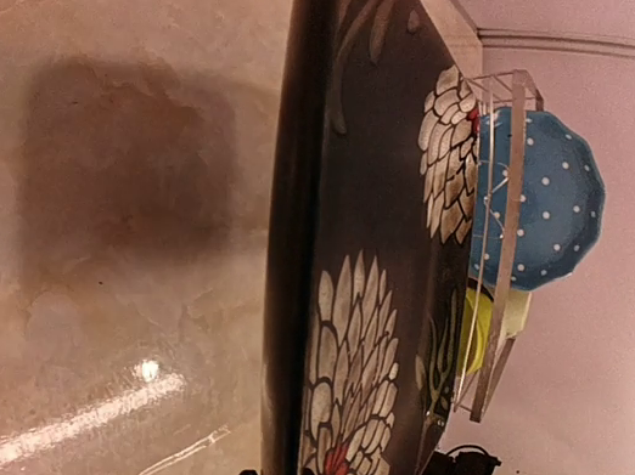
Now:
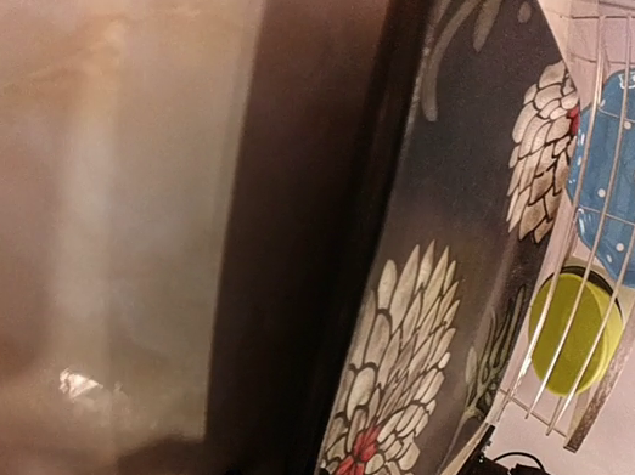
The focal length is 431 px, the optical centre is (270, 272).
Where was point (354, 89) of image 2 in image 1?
[213, 215]
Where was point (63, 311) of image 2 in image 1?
[119, 303]
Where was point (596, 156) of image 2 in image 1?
hidden
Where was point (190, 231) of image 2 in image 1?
[155, 277]
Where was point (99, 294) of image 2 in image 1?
[129, 298]
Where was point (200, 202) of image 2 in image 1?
[157, 267]
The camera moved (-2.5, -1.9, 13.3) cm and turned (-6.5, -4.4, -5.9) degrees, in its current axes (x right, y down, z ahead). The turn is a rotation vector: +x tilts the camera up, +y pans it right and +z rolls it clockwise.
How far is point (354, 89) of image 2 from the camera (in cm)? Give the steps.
In image 1: (213, 215)
Lens distortion: too large to triangulate
Depth by eye ≈ 7.9 cm
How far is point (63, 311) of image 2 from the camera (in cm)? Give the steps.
In image 1: (119, 303)
Lens distortion: too large to triangulate
Depth by eye ≈ 5.2 cm
